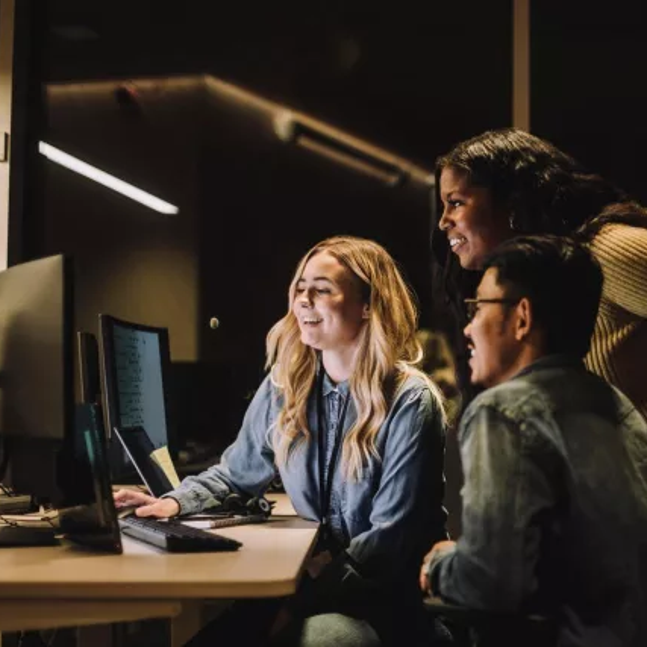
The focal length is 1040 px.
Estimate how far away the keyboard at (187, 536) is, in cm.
194.1
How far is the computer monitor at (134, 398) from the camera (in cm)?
246.1
